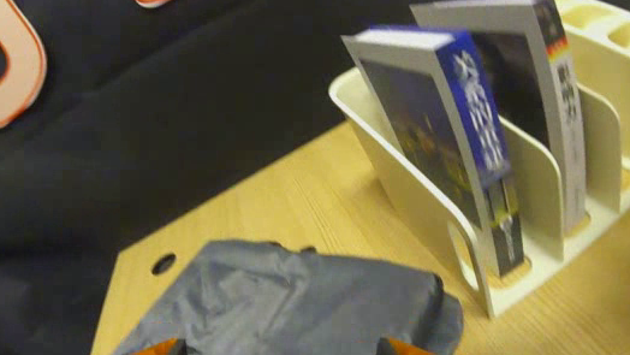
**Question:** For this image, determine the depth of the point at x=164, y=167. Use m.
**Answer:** 0.667

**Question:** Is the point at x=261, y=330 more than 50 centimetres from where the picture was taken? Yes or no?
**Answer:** No.

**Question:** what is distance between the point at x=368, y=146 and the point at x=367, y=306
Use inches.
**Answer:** 7.4

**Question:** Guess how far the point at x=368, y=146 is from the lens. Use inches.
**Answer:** 15.7

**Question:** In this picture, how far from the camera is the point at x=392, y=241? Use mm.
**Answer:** 461

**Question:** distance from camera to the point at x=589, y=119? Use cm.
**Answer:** 29.1

